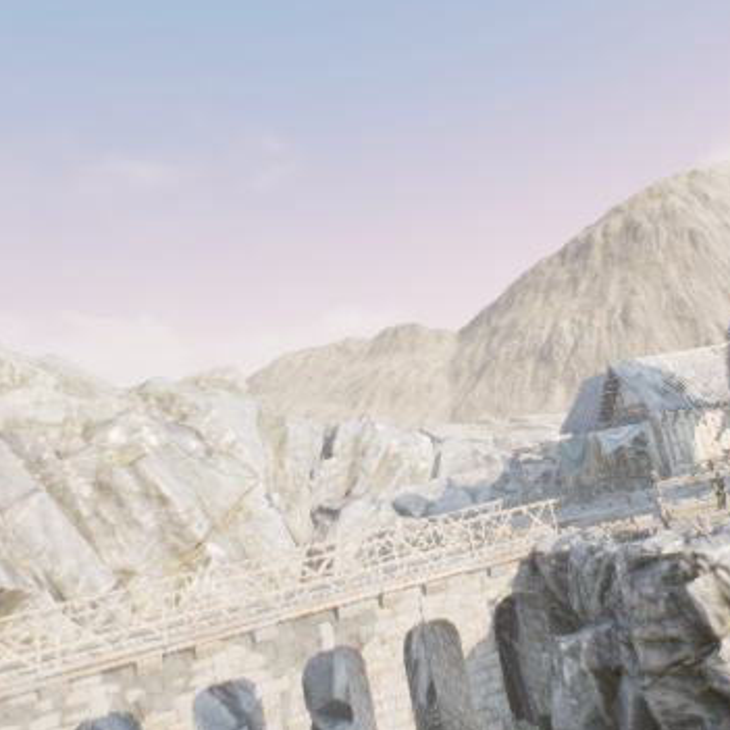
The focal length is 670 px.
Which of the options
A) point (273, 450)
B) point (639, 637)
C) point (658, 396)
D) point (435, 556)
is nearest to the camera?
point (639, 637)

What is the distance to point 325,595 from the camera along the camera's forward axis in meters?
19.8

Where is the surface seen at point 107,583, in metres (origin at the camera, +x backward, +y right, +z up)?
(-31.01, -11.17, -9.62)

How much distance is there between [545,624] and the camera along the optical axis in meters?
21.4

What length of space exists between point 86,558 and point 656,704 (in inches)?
973

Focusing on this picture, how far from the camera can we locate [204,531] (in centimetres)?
3530

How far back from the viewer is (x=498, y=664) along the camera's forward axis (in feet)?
67.7

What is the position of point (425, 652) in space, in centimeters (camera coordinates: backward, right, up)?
(-2903, 276, -1239)

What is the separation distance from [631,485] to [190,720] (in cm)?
2328

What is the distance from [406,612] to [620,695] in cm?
657

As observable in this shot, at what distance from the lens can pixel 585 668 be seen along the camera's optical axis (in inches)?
686

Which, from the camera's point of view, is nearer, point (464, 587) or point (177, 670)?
point (177, 670)

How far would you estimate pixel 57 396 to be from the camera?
3566 centimetres

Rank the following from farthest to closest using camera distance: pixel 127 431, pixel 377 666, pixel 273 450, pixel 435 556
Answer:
pixel 273 450 → pixel 127 431 → pixel 435 556 → pixel 377 666

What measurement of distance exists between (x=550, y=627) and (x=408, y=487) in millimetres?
19362

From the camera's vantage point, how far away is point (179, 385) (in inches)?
1715

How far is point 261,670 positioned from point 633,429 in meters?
20.7

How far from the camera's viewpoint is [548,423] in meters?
56.8

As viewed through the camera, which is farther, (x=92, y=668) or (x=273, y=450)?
(x=273, y=450)

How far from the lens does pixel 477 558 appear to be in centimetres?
2084

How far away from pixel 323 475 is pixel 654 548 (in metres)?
28.5

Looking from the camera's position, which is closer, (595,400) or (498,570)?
(498,570)

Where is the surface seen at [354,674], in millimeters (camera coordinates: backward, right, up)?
(-21986, -208, -10009)
